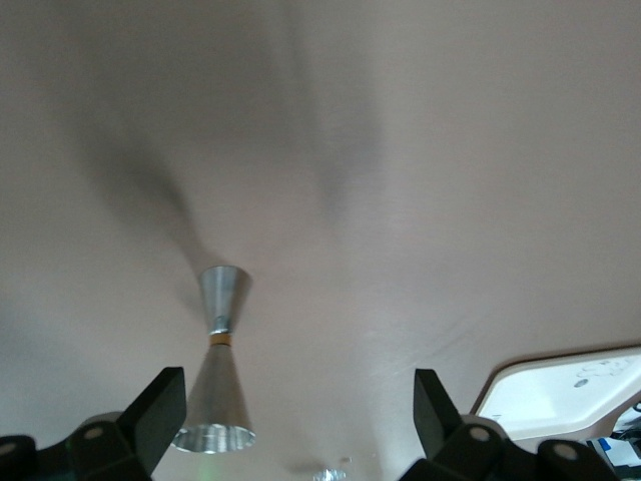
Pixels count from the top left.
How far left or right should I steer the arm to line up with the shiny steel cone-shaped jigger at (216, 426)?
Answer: left: 4.9 centimetres
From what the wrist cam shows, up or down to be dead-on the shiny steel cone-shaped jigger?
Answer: down
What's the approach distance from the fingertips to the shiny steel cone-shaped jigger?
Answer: about 4.4 centimetres
